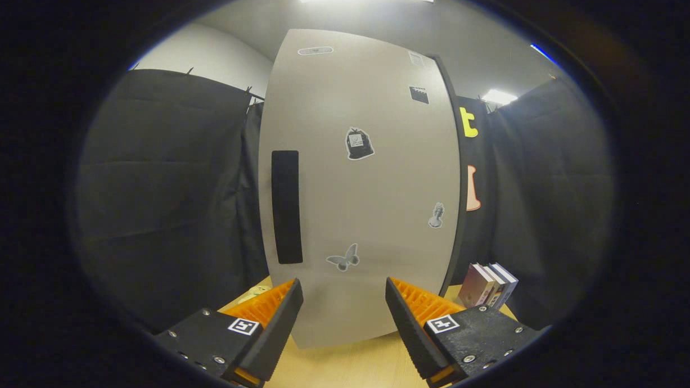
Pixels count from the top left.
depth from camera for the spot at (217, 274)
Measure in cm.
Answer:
Maybe 75.6 cm.
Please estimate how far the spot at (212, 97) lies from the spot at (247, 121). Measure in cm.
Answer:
The distance is about 35.8 cm.
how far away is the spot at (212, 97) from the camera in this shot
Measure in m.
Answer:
I'd estimate 0.761 m.
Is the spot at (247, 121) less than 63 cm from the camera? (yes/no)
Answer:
no
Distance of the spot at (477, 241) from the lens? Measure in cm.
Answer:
88.1 cm.
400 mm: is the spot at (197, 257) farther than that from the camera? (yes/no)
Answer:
yes
